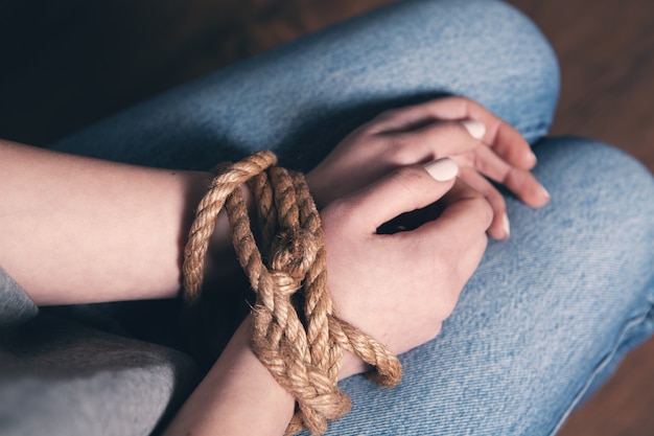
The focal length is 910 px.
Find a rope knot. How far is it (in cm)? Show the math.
Pixel: (294, 252)
Edge pixels: (285, 272), (303, 229)
Apparent size = sqrt((303 - 285)^2 + (272 - 229)^2) = 47 px
True size ≈ 3.0 cm
Depth = focal length * true size / apparent size = 910 * 3.0 / 47 = 58.1 cm
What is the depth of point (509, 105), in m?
0.809
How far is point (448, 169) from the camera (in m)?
0.668
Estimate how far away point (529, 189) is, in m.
0.741
